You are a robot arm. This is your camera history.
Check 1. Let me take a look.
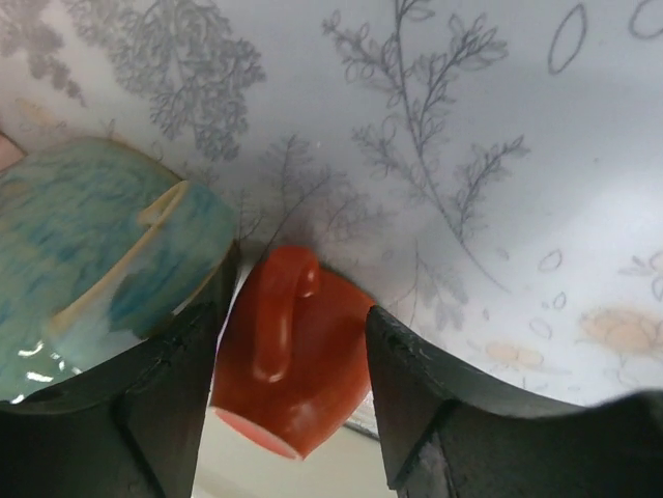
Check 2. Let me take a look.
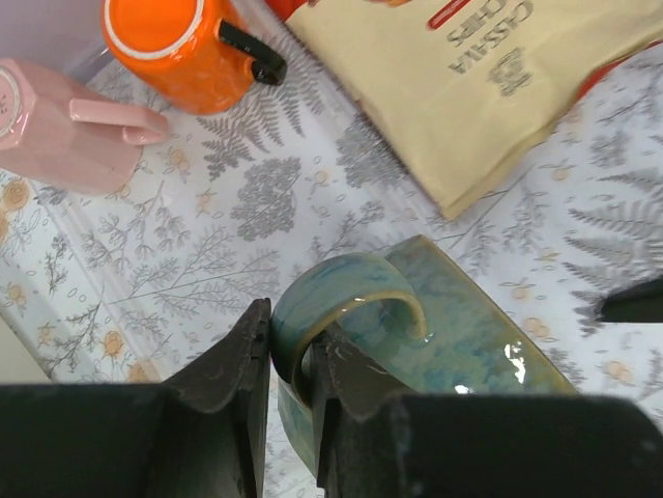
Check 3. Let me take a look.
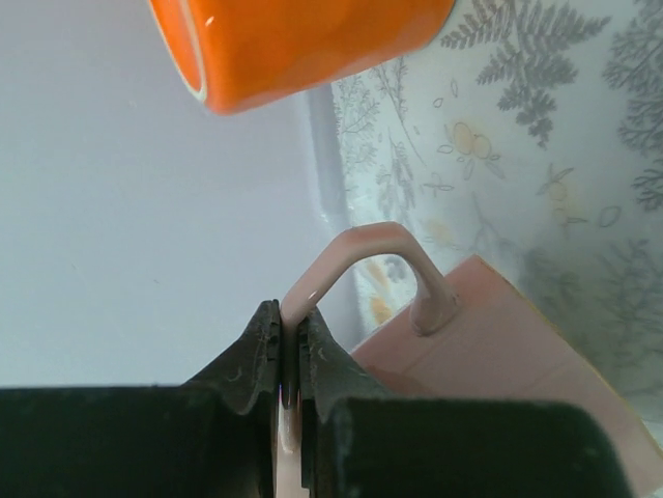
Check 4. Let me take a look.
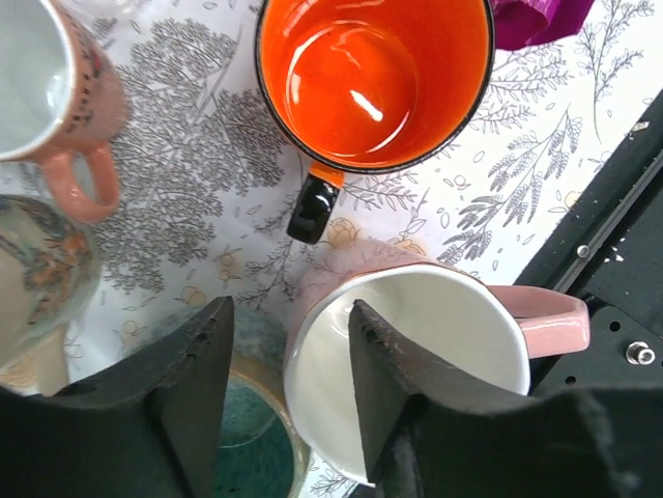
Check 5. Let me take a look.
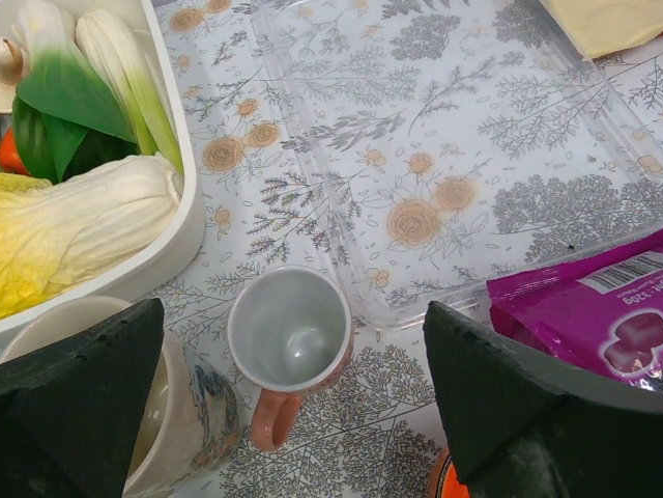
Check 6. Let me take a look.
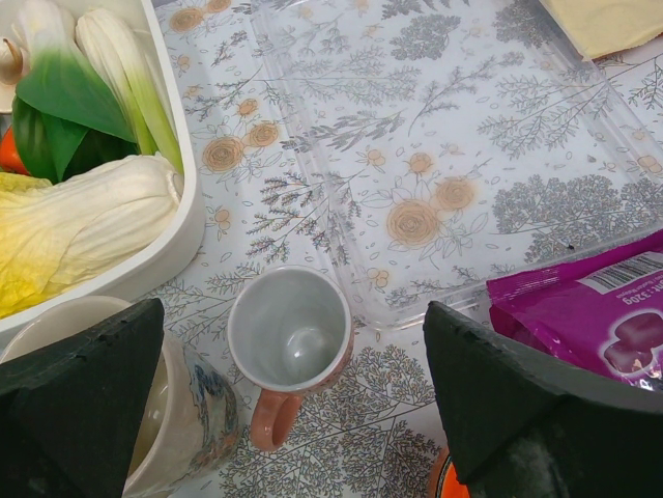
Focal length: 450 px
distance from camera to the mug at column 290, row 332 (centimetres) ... 32.4
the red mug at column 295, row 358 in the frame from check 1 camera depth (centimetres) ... 14.2
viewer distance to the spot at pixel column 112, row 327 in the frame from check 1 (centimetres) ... 11.7
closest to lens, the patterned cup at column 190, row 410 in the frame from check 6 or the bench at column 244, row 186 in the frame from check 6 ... patterned cup
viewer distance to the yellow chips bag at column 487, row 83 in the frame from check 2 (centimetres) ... 31.8
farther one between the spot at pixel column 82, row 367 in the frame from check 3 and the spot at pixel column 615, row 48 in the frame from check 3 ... spot at pixel column 82, row 367 in the frame from check 3
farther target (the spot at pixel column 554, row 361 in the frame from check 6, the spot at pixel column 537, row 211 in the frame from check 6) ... spot at pixel column 537, row 211 in the frame from check 6
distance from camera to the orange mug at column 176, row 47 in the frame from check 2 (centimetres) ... 27.3
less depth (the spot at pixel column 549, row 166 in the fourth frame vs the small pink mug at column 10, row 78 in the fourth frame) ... small pink mug at column 10, row 78 in the fourth frame
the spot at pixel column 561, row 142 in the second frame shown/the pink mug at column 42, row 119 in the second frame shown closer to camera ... pink mug at column 42, row 119 in the second frame shown
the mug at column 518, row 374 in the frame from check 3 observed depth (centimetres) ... 11.4
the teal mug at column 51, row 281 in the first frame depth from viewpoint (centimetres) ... 11.8
